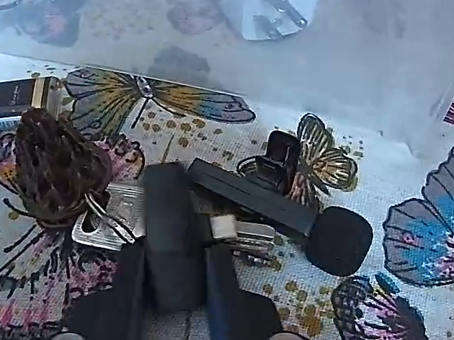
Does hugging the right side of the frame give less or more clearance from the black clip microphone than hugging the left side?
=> Less.
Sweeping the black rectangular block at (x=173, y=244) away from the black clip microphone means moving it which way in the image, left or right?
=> Left.
